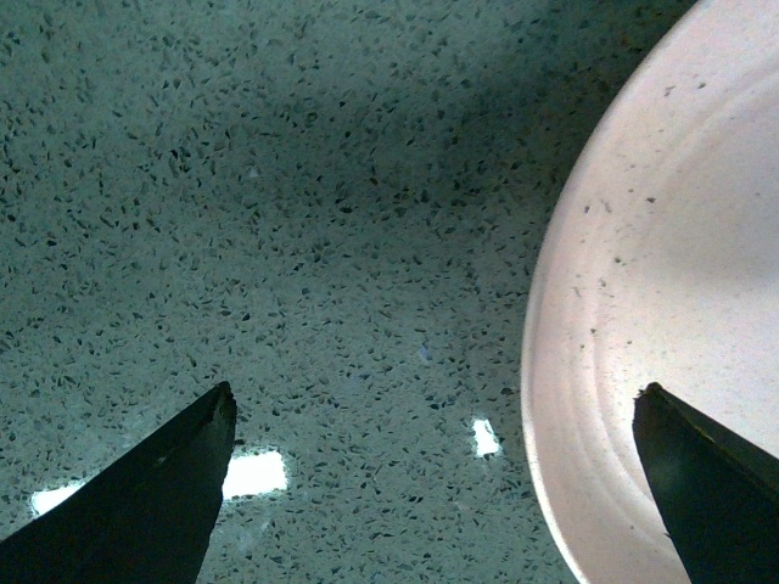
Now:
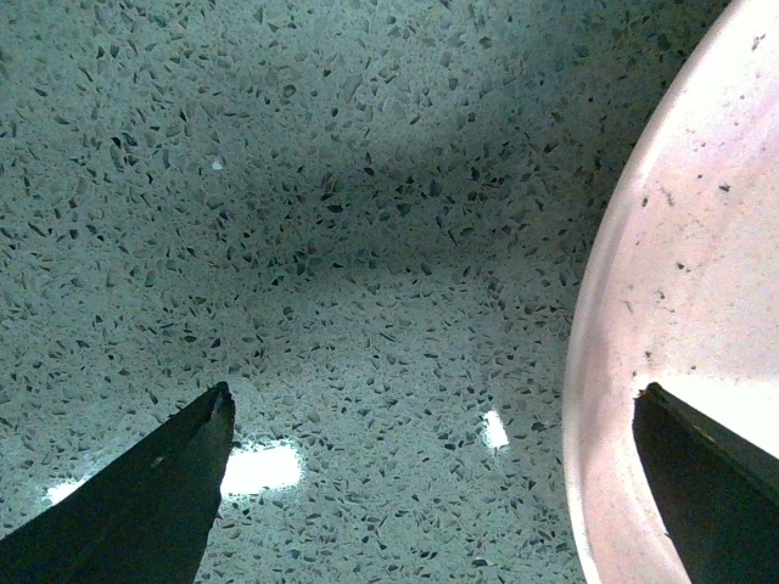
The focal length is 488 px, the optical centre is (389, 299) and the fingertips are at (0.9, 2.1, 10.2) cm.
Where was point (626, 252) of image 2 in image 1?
[573, 247]
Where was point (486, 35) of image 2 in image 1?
[466, 78]
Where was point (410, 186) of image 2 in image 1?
[406, 194]
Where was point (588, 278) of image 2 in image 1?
[541, 263]
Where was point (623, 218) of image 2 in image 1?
[569, 220]
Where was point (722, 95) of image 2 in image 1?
[645, 129]
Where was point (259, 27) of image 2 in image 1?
[291, 67]
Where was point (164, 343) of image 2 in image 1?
[204, 316]
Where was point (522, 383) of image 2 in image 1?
[494, 354]
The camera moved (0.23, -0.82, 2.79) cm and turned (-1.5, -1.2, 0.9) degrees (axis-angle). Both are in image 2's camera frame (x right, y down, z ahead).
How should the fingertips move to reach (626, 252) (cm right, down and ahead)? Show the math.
In image 1: (573, 247)
Lens distortion: small
With the camera's turn undone = (573, 247) rotated by (1.5, 1.2, -0.9) degrees = (584, 231)
Parallax in x = 584 - 626 = -42 px
Pixels from centre = 584 - 389 = 195 px
Depth = (focal length * move right - pixels from centre * move ahead) / parallax = (488 * 0.23 - 195 * 2.79) / (-42) = (112.24 - 544.05) / (-42) = -431.81 / (-42) = 10.3 cm
Right of the camera = (x - centre x) * depth / focal length = (626 - 389) * 10.3 / 488 = 5.0 cm
Down from the camera = (y - centre y) * depth / focal length = (252 - 299) * 10.3 / 488 = -1.0 cm
From the fingertips = (right, down, depth) - fingertips = (5.0, -1.0, 10.3) - (0.9, 2.1, 10.2) = (4.1, -3.1, 0.1) cm
Would closing now pinch that exact spot? no
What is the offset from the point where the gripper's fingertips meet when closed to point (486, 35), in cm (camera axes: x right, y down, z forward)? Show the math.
In image 1: (466, 78)
Lens distortion: small
With the camera's turn undone = (466, 78) rotated by (1.5, 1.2, -0.9) degrees = (474, 60)
Parallax in y = 60 - 35 = 25 px
Pixels from centre = 60 - 299 = -239 px
Depth = (focal length * move down - pixels from centre * move ahead) / parallax = (488 * (-0.82) - (-239) * 2.79) / 25 = (-400.16 - (-666.81)) / 25 = 266.65 / 25 = 10.7 cm
Right of the camera = (x - centre x) * depth / focal length = (486 - 389) * 10.7 / 488 = 2.1 cm
Down from the camera = (y - centre y) * depth / focal length = (35 - 299) * 10.7 / 488 = -5.8 cm
From the fingertips = (right, down, depth) - fingertips = (2.1, -5.8, 10.7) - (0.9, 2.1, 10.2) = (1.2, -7.9, 0.5) cm
Would closing now pinch that exact spot? no
